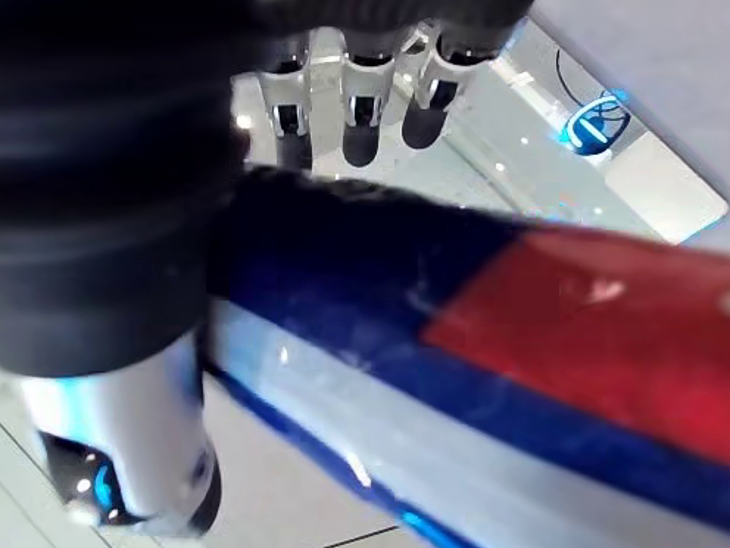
nearer of the point at <623, 364> and the point at <688, 170> - The point at <623, 364>.
distance camera to the point at <643, 87> - 45 cm.
the point at <408, 289> depth from viewpoint - 9 cm.
the point at <324, 324> distance to camera - 9 cm.
distance from camera to the point at <537, 245> - 9 cm.
spatial distance the point at <537, 245> to the point at <643, 87> - 45 cm.
